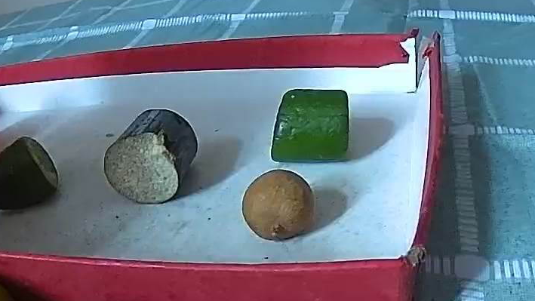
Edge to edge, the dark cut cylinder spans 0.043m.
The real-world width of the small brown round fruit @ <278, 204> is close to 0.027m.
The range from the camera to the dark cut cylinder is 0.229m.
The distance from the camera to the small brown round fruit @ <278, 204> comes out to 0.204m.
